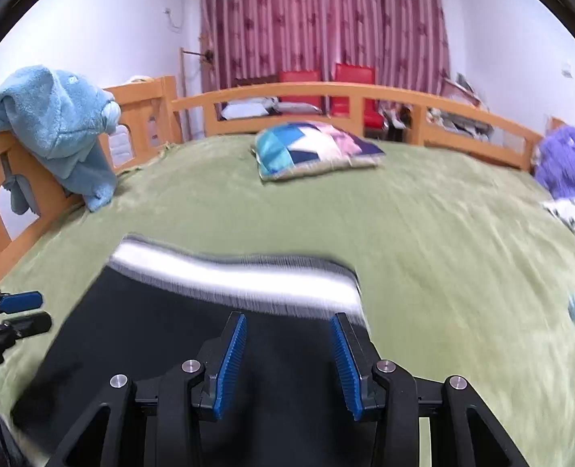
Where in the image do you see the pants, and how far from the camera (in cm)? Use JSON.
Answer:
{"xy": [162, 344], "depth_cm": 16.3}

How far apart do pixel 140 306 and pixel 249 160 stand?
668 millimetres

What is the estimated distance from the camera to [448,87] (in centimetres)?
158.7

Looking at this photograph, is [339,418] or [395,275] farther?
[395,275]

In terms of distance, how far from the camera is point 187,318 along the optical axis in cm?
18.5

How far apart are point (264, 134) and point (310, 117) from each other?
0.362 metres

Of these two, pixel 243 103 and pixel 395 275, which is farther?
pixel 243 103

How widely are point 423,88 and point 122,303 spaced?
2602mm

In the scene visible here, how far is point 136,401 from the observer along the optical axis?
5.7 centimetres

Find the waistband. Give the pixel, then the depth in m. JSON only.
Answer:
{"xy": [243, 279], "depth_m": 0.217}

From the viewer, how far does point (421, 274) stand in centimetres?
30.6

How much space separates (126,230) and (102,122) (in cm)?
33.6

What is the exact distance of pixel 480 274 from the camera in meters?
0.294

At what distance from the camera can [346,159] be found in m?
0.634

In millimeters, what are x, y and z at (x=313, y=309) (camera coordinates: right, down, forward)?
(20, 59, 188)

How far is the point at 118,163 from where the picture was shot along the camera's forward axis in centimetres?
85.1

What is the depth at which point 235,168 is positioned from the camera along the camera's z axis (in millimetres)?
719

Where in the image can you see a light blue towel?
(61, 121)

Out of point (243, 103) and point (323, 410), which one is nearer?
point (323, 410)

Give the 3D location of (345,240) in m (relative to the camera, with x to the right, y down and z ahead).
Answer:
(0.091, 0.010, 0.382)
